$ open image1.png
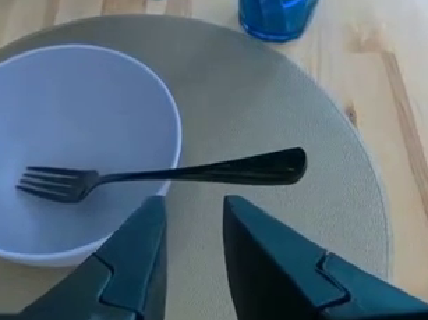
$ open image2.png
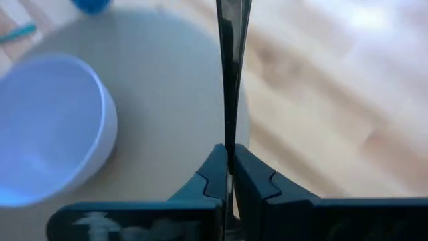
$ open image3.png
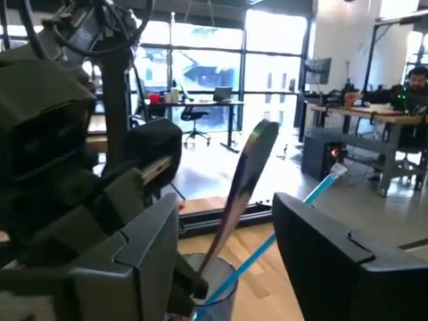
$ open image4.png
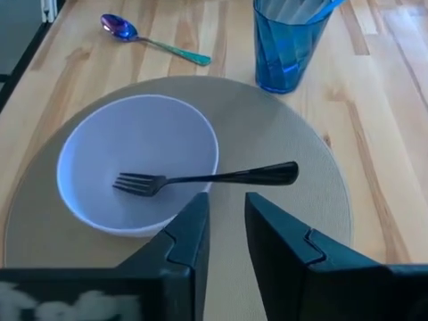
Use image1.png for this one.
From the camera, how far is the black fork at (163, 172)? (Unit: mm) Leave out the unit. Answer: 252
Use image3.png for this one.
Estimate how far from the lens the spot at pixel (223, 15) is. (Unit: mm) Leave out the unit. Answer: 4409
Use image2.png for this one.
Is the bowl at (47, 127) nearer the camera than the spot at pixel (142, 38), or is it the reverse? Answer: bowl at (47, 127)
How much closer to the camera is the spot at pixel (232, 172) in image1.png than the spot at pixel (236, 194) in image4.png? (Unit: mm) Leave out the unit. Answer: 106
